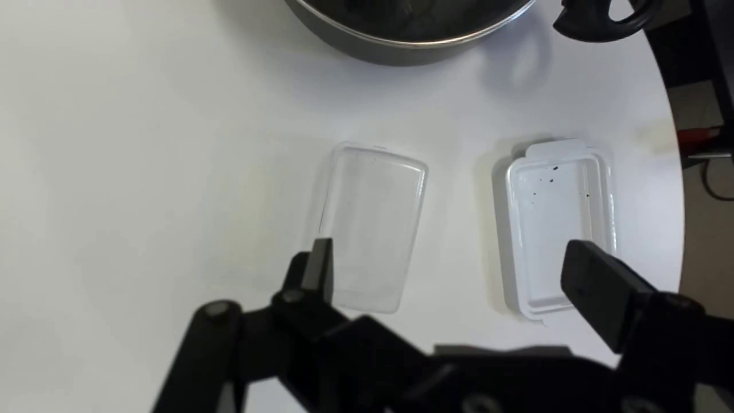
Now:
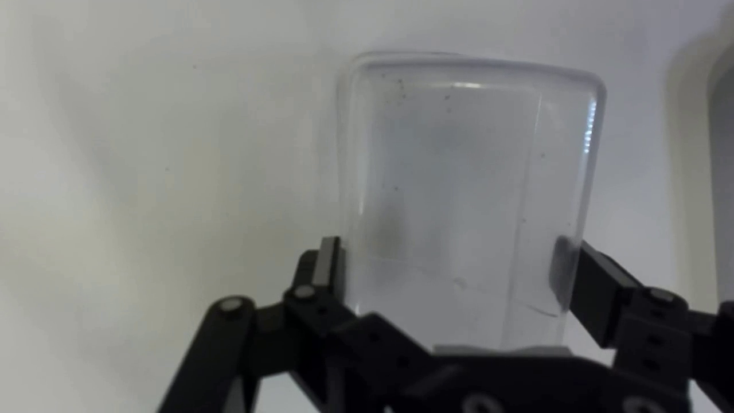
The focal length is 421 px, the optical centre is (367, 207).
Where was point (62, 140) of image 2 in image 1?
[202, 179]
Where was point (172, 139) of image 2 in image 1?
[257, 184]
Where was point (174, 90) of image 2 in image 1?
[262, 162]
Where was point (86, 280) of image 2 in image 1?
[197, 251]
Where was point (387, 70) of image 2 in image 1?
[361, 163]
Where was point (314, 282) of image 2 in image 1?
on the gripper
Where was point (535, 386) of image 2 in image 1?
on the gripper
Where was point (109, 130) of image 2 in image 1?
[226, 177]
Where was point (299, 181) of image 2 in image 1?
[315, 210]
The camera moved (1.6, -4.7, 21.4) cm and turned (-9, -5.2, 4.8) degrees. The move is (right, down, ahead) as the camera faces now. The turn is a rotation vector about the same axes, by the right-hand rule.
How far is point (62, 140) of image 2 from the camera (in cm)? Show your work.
In image 1: (202, 179)
Lens distortion: small
With the camera's turn undone = (202, 179) rotated by (9, 5.2, -4.8) degrees = (237, 126)
Shift in x = 237 - 62 = 175 px
Pixels from centre = 237 - 367 = -130 px
Depth = (focal length · move right - pixels from centre · move ahead) / shift = (421 · 1.6 - (-130) · 21.4) / 175 = (673.6 - (-2782)) / 175 = 3455.6 / 175 = 19.7 cm
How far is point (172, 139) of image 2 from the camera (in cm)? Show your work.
In image 1: (257, 184)
Lens distortion: small
With the camera's turn undone = (257, 184) rotated by (9, 5.2, -4.8) degrees = (291, 125)
Shift in x = 291 - 172 = 119 px
Pixels from centre = 291 - 367 = -76 px
Depth = (focal length · move right - pixels from centre · move ahead) / shift = (421 · 1.6 - (-76) · 21.4) / 119 = (673.6 - (-1626.4)) / 119 = 2300 / 119 = 19.3 cm
